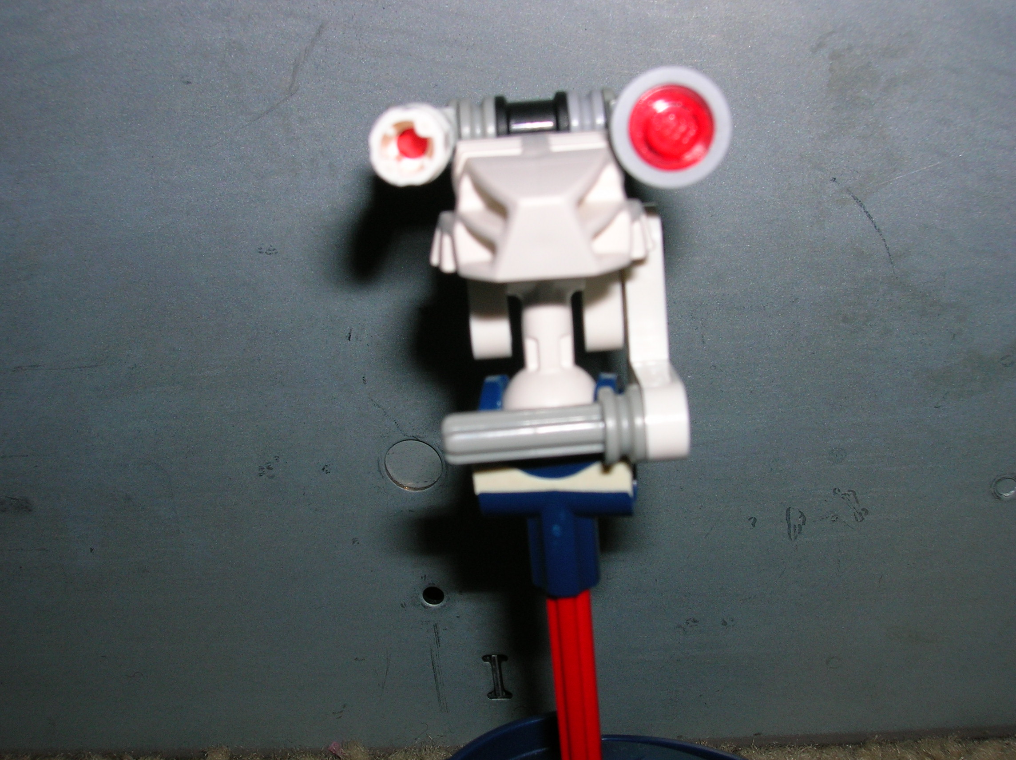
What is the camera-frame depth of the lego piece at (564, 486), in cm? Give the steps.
Edge pixels: (480, 398), (633, 508)
Actual span parallel to the image plane ≈ 2.0 cm
Span in the image = sqrt((633 - 480)^2 + (508 - 398)^2) = 188 px
Focal length ≈ 1350 px
Depth = focal length * actual span / span in the image = 1350 * 2.0 / 188 = 14.4 cm
